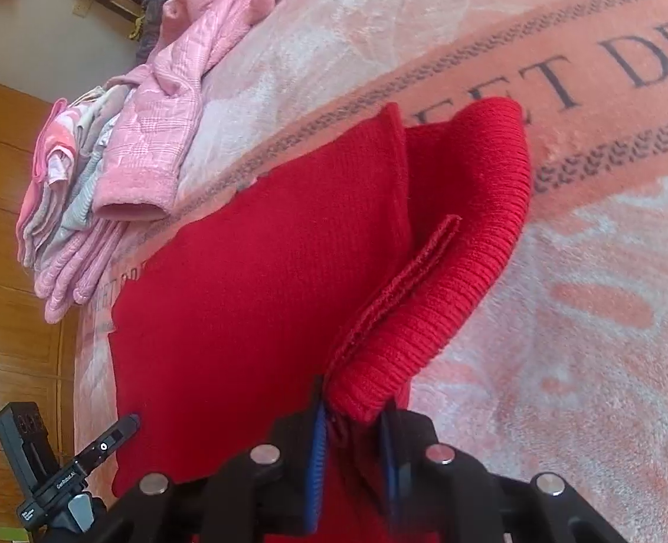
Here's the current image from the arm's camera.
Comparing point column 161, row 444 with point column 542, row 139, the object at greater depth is point column 161, row 444.
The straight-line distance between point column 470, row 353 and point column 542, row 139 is 4 in.
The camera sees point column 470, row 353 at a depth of 6 in.
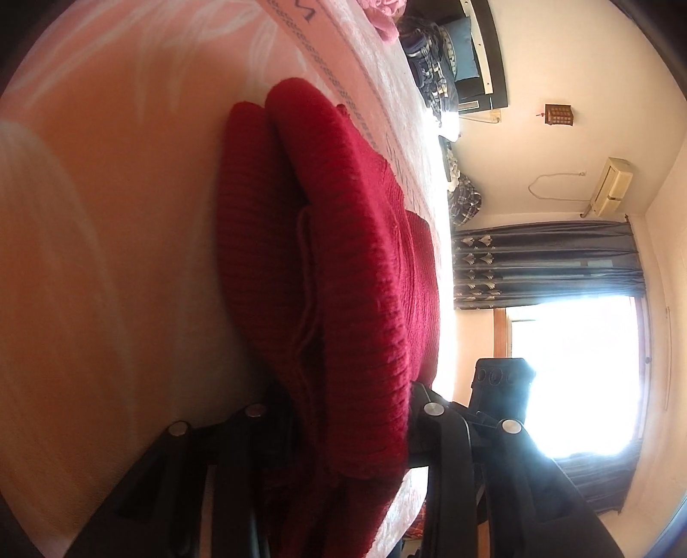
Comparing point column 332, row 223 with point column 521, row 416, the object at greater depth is point column 521, row 416.
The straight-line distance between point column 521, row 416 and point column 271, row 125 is 13 in.
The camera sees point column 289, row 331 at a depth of 3 in.
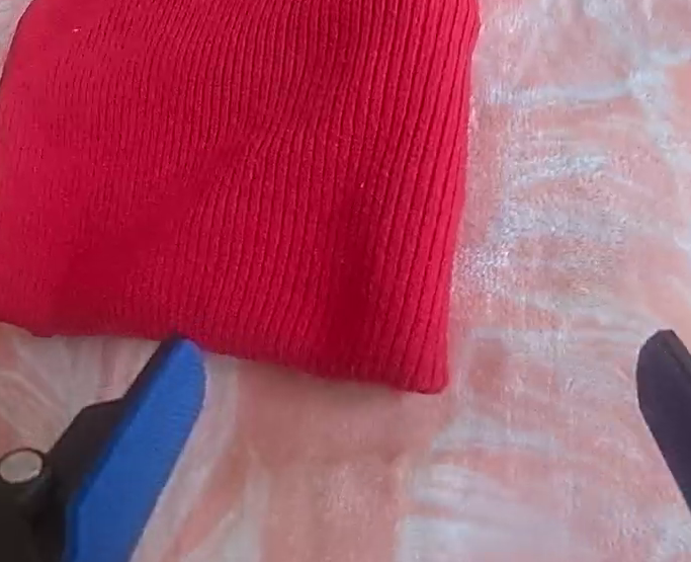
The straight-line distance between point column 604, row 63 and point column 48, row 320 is 9 in.
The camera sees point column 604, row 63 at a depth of 7 in.
